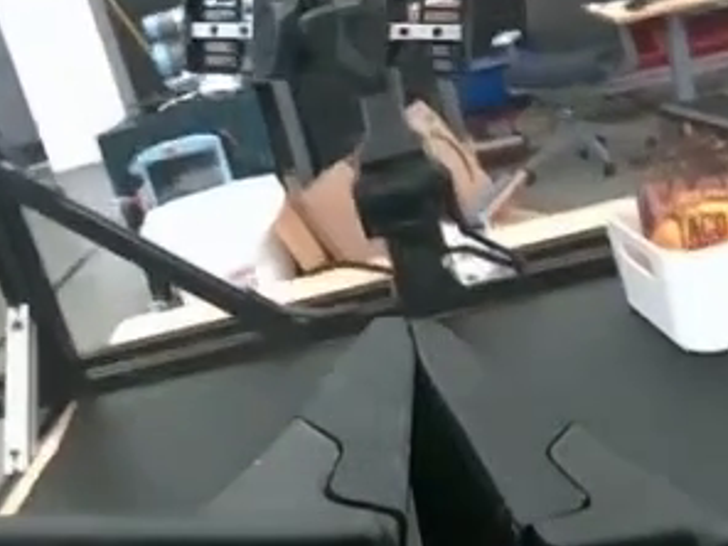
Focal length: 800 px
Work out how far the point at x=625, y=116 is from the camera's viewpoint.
Close to 3949 mm.
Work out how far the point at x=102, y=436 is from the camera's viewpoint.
Close to 686 mm.
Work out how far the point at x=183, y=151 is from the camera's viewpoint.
Close to 2785 mm.
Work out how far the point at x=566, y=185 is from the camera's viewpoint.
Close to 3649 mm.
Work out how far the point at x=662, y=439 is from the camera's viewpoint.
Close to 505 mm.
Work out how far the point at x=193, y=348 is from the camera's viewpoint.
Close to 774 mm.
